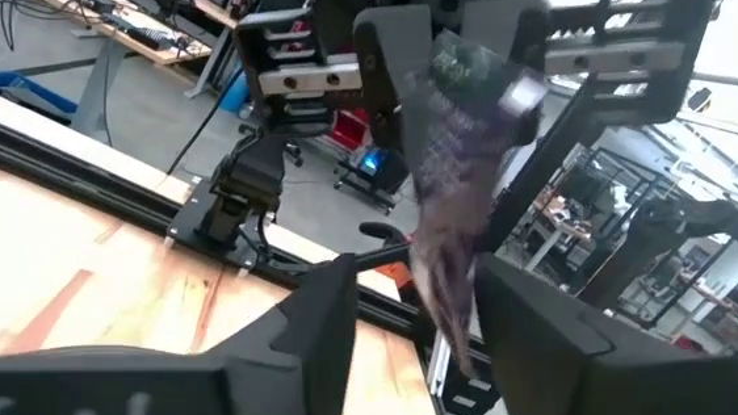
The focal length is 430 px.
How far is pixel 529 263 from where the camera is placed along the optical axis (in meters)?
4.98

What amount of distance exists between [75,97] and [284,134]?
122.51 inches

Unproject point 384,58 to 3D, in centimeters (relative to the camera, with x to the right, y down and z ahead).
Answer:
(0.6, -5.6, 15.9)

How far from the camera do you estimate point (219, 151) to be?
3304mm

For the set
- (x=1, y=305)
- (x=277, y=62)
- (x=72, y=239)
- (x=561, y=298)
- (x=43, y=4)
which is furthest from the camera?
(x=43, y=4)

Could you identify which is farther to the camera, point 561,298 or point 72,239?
point 72,239

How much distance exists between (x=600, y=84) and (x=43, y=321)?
1.558 ft

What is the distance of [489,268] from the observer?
0.10 metres

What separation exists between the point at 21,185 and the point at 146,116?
2.90m

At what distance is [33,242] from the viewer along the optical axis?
0.46m

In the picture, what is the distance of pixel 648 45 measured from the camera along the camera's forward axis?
15.7cm

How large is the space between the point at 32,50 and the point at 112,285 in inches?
127.35

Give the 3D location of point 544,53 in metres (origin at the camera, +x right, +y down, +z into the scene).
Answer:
(0.065, -0.057, 0.154)

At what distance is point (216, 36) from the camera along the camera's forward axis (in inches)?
137.94

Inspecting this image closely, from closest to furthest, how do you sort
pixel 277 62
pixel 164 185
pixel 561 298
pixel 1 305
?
pixel 561 298 → pixel 277 62 → pixel 1 305 → pixel 164 185

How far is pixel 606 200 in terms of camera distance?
4.79 m

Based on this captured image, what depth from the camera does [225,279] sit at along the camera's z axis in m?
0.58

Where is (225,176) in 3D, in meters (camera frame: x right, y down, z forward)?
(-0.185, -0.040, 0.552)

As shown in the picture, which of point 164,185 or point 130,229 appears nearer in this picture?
point 130,229

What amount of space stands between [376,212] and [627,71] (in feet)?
12.69

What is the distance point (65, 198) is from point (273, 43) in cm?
50.0

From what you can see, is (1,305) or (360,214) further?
(360,214)

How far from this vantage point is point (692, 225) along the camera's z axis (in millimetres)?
608
